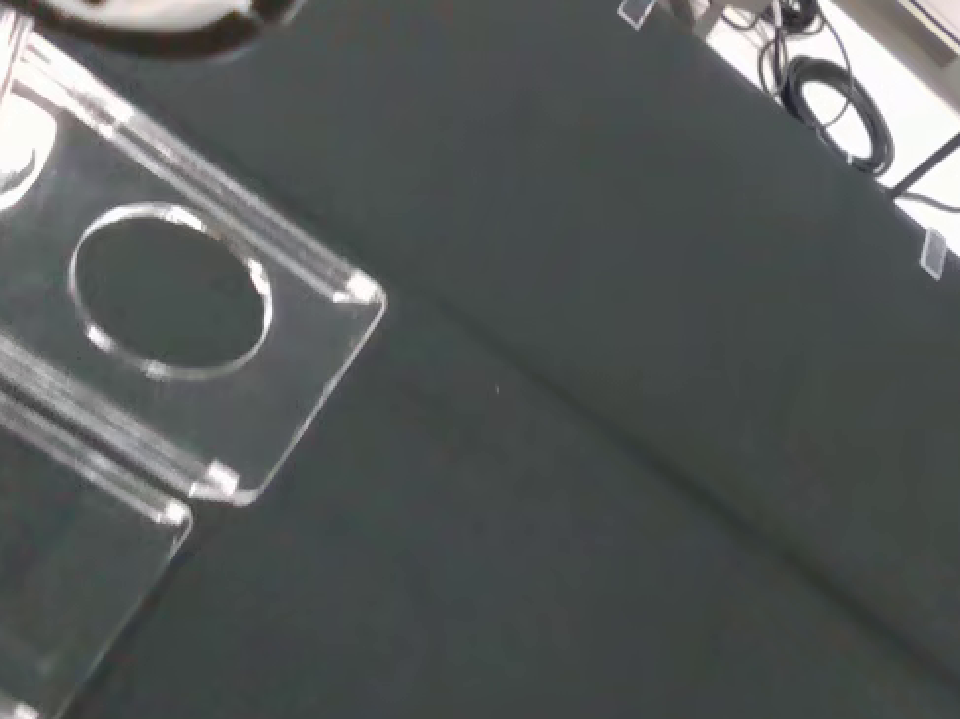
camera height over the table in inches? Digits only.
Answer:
17
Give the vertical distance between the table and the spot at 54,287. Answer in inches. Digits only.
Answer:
7
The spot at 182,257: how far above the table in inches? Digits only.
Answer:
7
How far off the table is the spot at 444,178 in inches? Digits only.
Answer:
0
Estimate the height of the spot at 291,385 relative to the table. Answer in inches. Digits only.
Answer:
7
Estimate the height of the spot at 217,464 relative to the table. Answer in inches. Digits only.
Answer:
7
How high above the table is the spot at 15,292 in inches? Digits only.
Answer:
7
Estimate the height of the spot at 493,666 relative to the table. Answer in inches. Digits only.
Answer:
0
